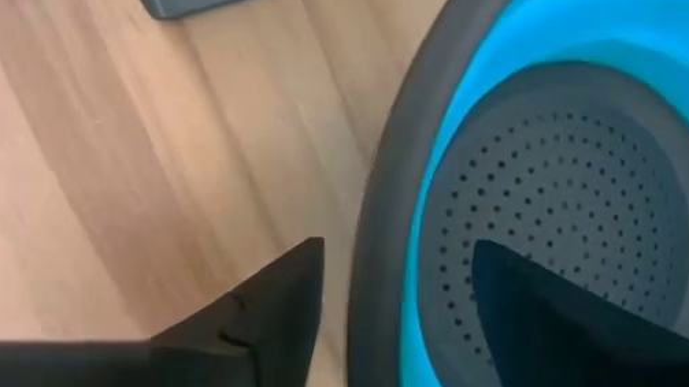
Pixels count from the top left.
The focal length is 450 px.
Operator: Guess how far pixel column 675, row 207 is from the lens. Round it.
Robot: 0.16 m
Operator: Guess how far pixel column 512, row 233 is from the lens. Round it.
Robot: 0.14 m
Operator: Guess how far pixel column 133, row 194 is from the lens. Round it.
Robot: 0.14 m
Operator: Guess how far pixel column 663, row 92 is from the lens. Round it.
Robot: 0.15 m
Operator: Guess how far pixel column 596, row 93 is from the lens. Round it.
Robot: 0.15 m
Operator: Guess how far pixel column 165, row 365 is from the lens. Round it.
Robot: 0.04 m
